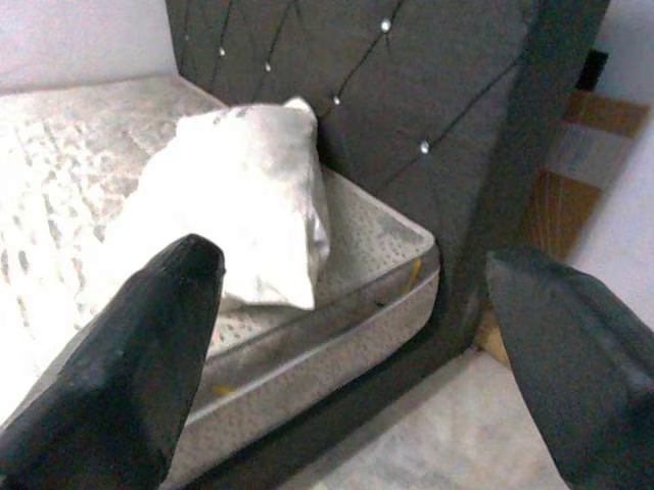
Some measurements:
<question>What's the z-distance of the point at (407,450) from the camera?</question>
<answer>34.0 inches</answer>
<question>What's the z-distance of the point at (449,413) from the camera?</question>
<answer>36.8 inches</answer>
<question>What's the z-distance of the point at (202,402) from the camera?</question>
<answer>21.0 inches</answer>
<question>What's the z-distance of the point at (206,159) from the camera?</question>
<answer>25.4 inches</answer>
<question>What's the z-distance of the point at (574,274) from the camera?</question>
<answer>3.1 inches</answer>
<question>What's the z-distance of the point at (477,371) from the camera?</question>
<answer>40.5 inches</answer>
